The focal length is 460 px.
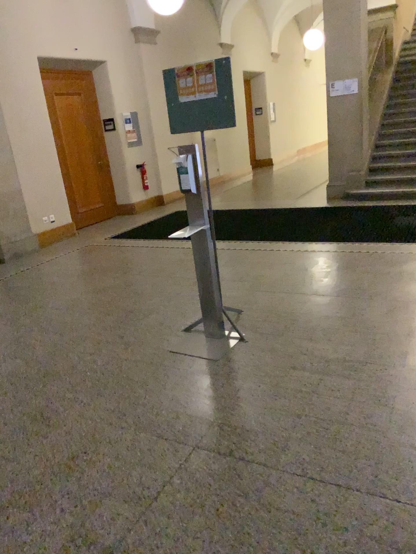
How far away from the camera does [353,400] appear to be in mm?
2373

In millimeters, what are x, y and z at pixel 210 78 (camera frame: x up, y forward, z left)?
(1199, 2842, -20)

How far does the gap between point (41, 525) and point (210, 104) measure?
95.6 inches

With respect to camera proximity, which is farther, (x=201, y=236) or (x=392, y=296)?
(x=392, y=296)

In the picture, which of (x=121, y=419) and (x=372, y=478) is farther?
(x=121, y=419)

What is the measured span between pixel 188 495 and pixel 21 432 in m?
1.09

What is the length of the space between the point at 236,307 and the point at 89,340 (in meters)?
1.18

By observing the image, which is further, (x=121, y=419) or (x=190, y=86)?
(x=190, y=86)

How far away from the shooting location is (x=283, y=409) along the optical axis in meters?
2.38

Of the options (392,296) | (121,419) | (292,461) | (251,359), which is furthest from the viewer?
(392,296)

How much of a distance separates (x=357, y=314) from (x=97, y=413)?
195 cm

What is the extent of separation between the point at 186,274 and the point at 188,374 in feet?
6.44

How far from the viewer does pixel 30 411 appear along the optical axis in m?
2.65

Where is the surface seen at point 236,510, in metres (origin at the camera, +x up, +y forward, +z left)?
(-0.94, 1.79, -0.11)

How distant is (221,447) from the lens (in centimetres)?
215

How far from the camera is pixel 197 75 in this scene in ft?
9.53

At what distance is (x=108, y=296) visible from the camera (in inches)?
171

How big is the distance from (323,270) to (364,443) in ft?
8.02

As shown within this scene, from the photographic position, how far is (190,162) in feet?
9.30

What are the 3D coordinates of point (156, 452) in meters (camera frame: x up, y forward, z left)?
(-0.86, 2.18, 0.24)

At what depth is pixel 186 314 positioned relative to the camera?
3736mm

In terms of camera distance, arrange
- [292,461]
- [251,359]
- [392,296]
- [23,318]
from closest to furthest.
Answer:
[292,461]
[251,359]
[392,296]
[23,318]

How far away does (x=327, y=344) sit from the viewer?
2.98 meters
